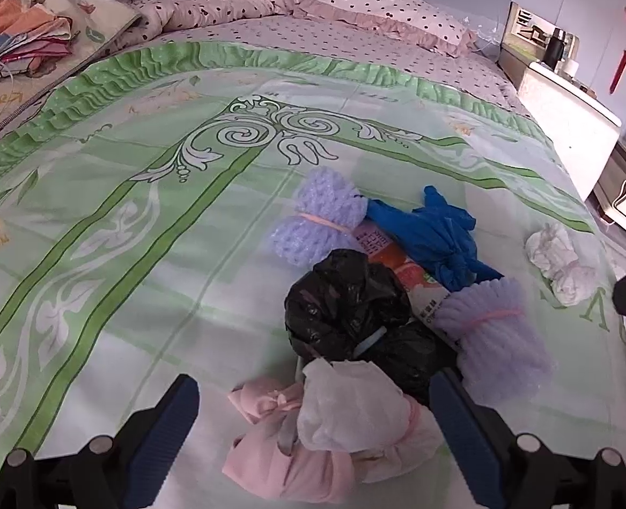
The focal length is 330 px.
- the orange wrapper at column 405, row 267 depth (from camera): 0.231 meters
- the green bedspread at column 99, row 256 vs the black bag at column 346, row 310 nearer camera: the black bag
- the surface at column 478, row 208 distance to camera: 0.314 meters
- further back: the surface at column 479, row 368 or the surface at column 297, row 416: the surface at column 479, row 368
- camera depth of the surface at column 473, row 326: 0.162 meters
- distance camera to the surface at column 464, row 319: 0.168 meters
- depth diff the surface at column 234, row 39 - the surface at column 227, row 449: 0.631 meters
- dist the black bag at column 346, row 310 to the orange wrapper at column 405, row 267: 0.080 meters
